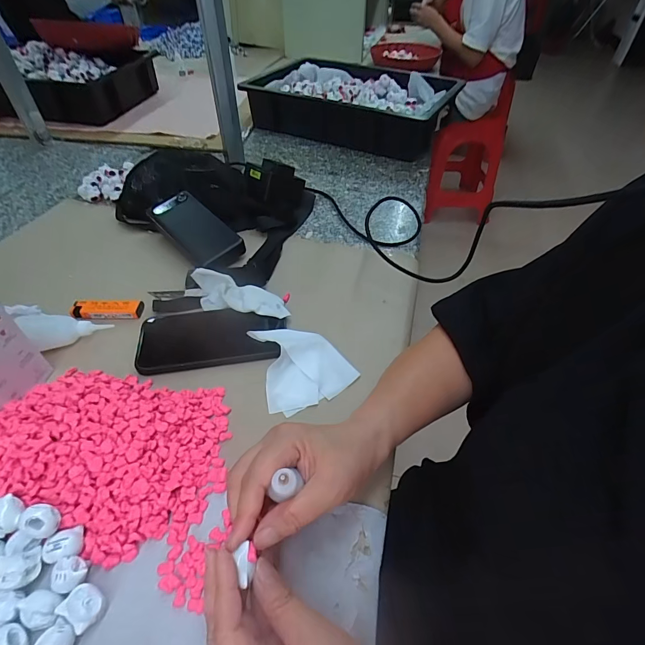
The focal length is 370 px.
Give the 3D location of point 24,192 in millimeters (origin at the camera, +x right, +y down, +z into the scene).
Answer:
(-543, -237, 672)

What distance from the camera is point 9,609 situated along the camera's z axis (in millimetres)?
242

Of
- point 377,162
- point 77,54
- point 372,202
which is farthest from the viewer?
point 77,54

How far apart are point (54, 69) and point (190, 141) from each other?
1.414 ft

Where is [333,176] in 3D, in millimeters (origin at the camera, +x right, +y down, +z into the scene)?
(23, -293, 738)

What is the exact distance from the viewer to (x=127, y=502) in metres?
0.286

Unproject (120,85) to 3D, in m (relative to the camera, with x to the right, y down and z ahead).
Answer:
(-0.545, -0.640, 0.994)

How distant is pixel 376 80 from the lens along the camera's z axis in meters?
0.922

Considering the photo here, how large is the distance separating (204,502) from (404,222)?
19.79 inches

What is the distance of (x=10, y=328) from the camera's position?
341 mm

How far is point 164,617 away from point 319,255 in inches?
16.85

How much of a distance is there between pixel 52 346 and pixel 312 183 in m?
0.503

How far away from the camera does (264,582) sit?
22.2 cm

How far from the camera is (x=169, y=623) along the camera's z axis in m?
0.255

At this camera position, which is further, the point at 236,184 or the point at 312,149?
the point at 312,149

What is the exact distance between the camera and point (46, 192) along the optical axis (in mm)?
672

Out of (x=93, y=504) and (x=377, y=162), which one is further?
(x=377, y=162)

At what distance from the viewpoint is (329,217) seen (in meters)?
0.619

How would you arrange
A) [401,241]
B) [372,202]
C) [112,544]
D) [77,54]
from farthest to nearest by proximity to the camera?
1. [77,54]
2. [372,202]
3. [401,241]
4. [112,544]

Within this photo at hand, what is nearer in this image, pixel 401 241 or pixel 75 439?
pixel 75 439

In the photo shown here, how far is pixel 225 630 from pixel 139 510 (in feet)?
0.426

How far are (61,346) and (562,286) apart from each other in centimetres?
70.3

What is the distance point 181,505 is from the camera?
0.962ft
